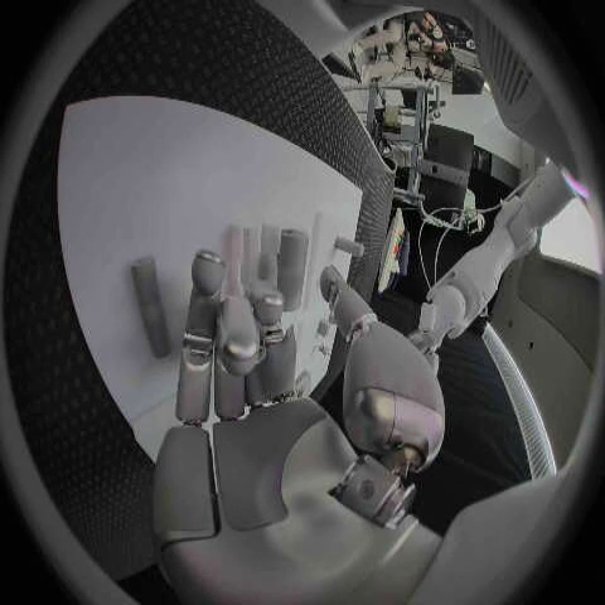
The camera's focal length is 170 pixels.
Q: In this picture, how far from the camera is the grey bar seen at (150, 309), in centimeters?
A: 7.4 cm
Q: Which is farther out, the spot at pixel (164, 291) or the spot at pixel (280, 224)?
A: the spot at pixel (280, 224)
Q: depth from camera for the spot at pixel (159, 373)
Use centimeters.
A: 9.8 cm
